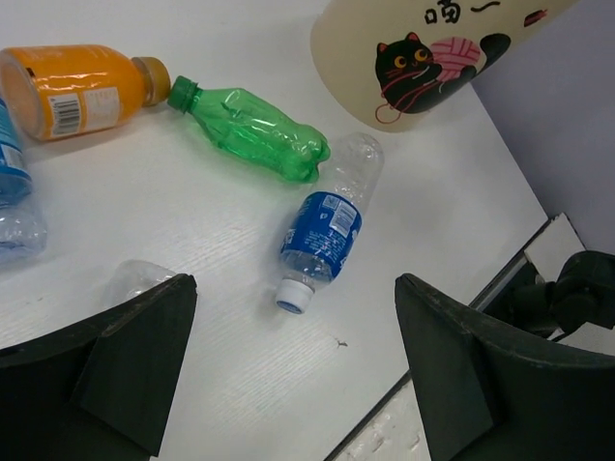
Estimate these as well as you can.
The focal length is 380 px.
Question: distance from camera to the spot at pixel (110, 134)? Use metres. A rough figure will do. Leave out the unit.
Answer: 0.33

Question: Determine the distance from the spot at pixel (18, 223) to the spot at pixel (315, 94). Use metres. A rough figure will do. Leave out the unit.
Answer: 0.35

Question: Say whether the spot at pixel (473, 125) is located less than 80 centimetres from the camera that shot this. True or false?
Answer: true

